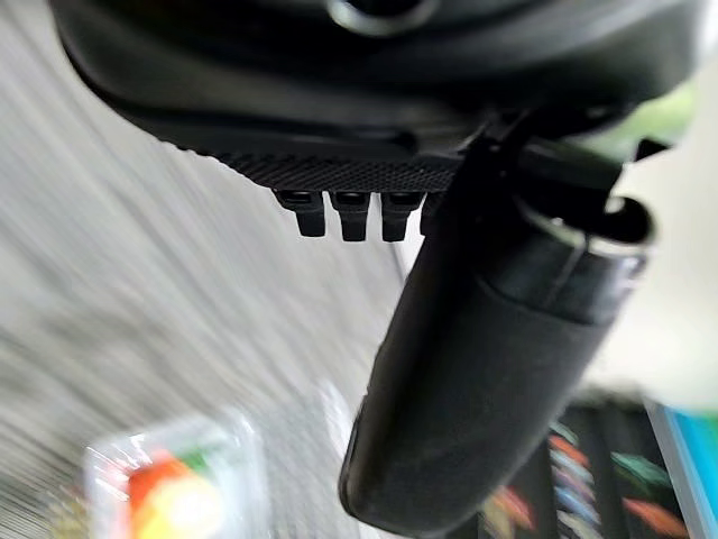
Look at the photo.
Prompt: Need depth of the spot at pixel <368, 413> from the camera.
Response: Maybe 8.4 centimetres.

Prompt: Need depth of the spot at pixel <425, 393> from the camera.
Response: Maybe 6.8 centimetres.

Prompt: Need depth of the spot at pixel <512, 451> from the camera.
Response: Maybe 7.3 centimetres.

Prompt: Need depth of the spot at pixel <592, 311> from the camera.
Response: Maybe 5.3 centimetres.

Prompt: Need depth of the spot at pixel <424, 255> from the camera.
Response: Maybe 6.6 centimetres.

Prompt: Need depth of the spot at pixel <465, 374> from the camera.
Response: Maybe 6.3 centimetres.

